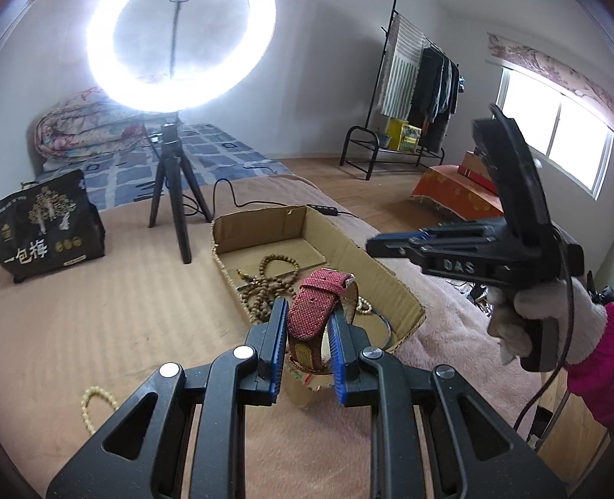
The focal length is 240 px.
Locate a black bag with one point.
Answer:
(44, 228)

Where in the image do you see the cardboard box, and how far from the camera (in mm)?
(399, 295), 279 mm

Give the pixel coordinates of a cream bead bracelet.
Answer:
(93, 405)

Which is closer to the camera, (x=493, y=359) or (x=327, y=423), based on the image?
(x=327, y=423)

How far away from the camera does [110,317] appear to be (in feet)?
0.719

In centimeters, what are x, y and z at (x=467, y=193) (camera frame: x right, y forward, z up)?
(103.3, 128.7, 35.6)

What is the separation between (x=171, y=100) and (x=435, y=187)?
1.627 metres

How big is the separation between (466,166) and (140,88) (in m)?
1.971

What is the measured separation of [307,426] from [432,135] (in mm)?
2639

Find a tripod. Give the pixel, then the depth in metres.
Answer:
(174, 209), 0.311 metres

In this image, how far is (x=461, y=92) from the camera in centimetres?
197.4

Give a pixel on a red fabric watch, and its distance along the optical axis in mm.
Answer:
(316, 307), 108 mm

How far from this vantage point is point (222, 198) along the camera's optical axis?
1.631 ft

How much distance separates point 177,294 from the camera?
279mm

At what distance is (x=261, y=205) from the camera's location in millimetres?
500

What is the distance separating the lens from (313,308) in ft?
0.354

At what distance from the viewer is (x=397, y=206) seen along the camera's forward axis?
151.5 cm

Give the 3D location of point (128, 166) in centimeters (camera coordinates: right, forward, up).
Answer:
(-60.7, 62.2, 27.9)

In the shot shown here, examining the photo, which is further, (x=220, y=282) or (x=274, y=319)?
(x=220, y=282)

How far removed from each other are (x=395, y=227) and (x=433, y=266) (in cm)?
120.3

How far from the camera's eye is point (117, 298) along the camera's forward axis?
0.244 metres

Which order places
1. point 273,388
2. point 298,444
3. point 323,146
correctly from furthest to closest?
1. point 323,146
2. point 298,444
3. point 273,388
